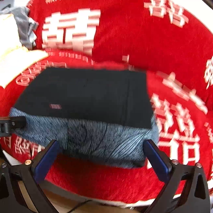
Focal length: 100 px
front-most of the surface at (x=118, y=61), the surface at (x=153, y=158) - The surface at (x=153, y=158)
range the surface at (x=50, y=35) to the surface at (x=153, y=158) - 28.2 in
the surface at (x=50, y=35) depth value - 17.1 in
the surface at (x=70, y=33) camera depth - 16.9 in
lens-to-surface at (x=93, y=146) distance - 4.8 in
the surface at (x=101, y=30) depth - 16.1 in
